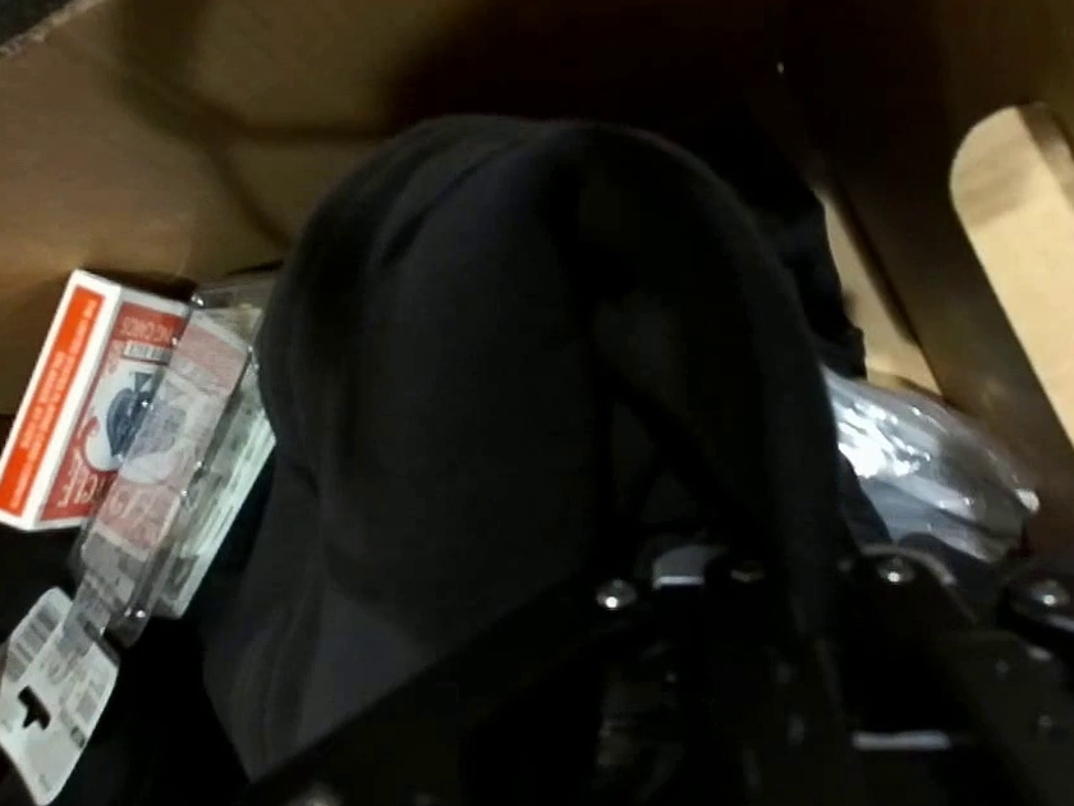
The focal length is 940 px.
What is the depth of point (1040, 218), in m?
0.231
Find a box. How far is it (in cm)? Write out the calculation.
Location: (114, 333)
Opposite edges: (36, 530), (130, 289)
Apparent size = √((130 − 36)² + (530 − 289)²) = 259 px
Physical size ≈ 8.9 cm
Depth = focal length × physical size / apparent size = 940 × 8.9 / 259 = 32.3 cm
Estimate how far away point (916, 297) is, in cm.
40.4
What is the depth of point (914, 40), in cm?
28.1
